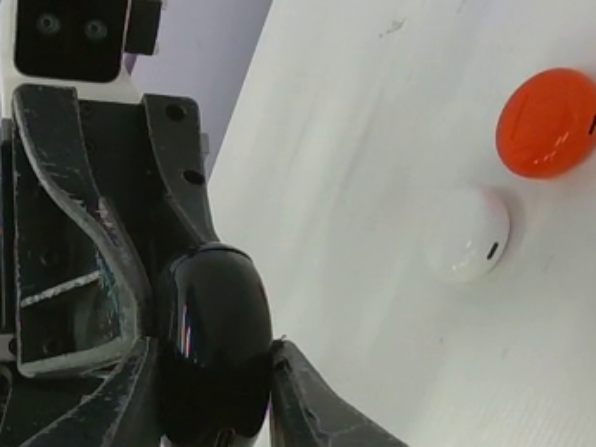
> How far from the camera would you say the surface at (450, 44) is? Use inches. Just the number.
16.3
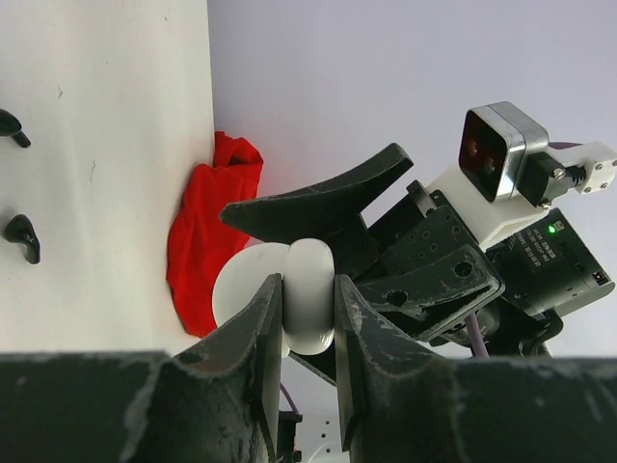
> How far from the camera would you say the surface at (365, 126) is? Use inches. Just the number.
27.0
